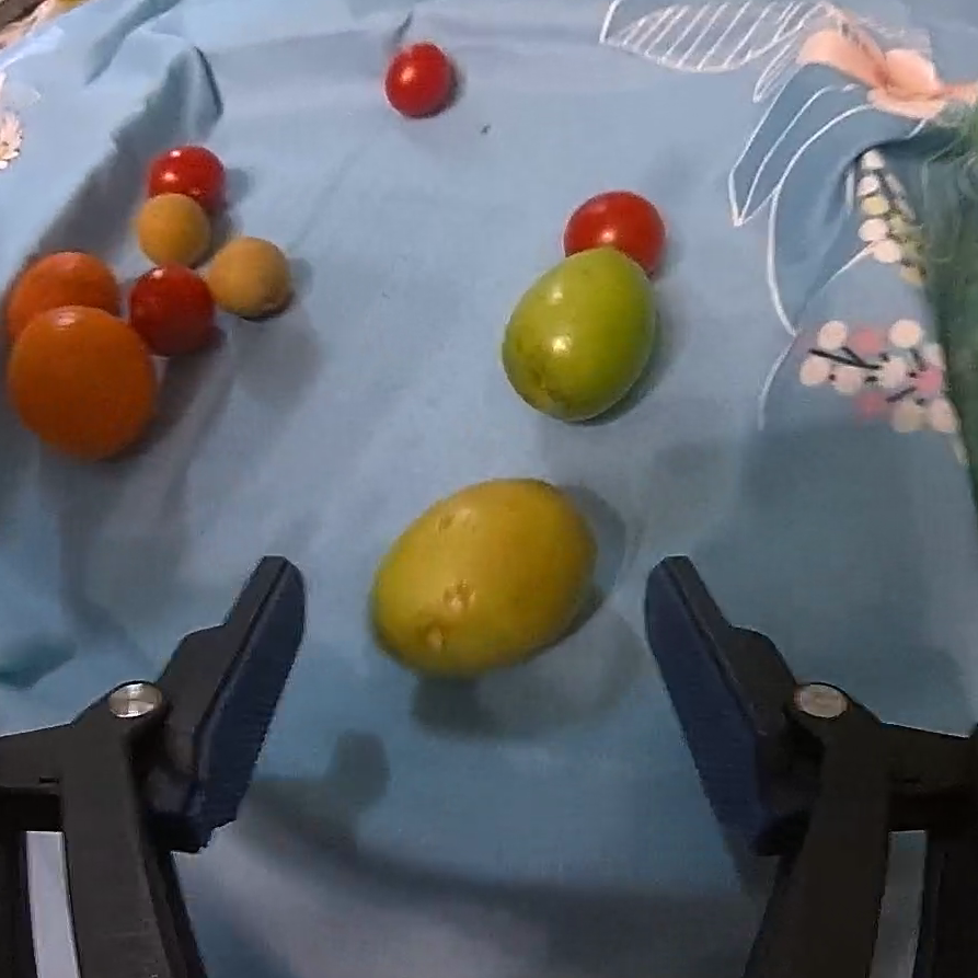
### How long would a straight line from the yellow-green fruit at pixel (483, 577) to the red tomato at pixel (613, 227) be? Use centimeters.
Approx. 10.5 cm

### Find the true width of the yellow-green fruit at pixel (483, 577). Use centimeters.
Approx. 4.6 cm

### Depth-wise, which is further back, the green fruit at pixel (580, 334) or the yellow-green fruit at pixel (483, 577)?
The green fruit

